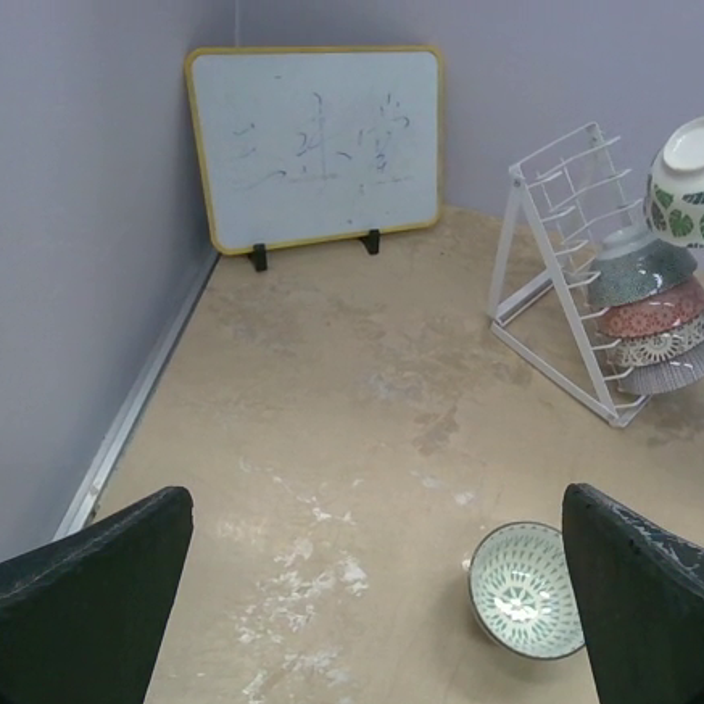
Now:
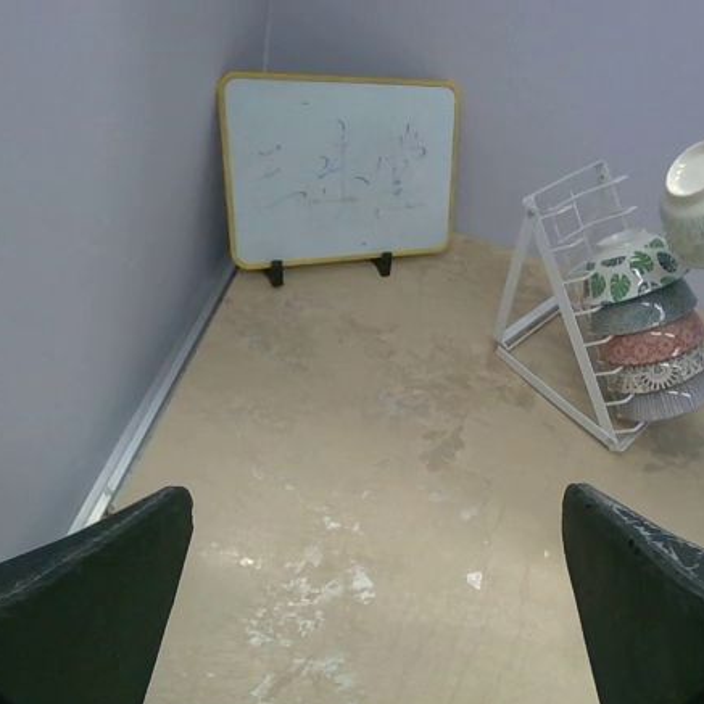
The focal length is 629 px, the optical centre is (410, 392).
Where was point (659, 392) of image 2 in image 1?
[660, 364]
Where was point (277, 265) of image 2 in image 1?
[260, 248]
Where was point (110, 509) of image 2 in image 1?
[97, 508]
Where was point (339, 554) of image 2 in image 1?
[330, 546]
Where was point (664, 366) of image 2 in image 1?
[664, 337]
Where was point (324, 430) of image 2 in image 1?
[313, 418]
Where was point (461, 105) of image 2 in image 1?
[444, 70]
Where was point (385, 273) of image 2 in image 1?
[374, 251]
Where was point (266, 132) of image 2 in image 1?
[239, 111]
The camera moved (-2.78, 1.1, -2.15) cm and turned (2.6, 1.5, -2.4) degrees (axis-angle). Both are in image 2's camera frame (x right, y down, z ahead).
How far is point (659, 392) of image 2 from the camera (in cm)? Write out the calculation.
Match in image 1: (660, 364)
Lens distortion: small
With the camera's turn undone = (660, 364) rotated by (-2.6, -1.5, 2.4) degrees = (641, 403)
Shift in x = 641 − 659 = -18 px
Pixels from centre = 641 − 410 = 231 px
Depth = (focal length × move right − pixels from centre × move ahead) ÷ shift = (629 × (-2.78) − 231 × (-2.15)) ÷ (-18) = (-1748.62 − (-496.65)) ÷ (-18) = -1251.97 ÷ (-18) = 69.6 cm
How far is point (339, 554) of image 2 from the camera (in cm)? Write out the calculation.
Match in image 1: (330, 546)
Lens distortion: small
With the camera's turn undone = (330, 546) rotated by (-2.6, -1.5, 2.4) degrees = (305, 573)
Shift in x = 305 − 339 = -34 px
Pixels from centre = 305 − 410 = -105 px
Depth = (focal length × move right − pixels from centre × move ahead) ÷ shift = (629 × (-2.78) − (-105) × (-2.15)) ÷ (-34) = (-1748.62 − 225.75) ÷ (-34) = -1974.37 ÷ (-34) = 58.1 cm
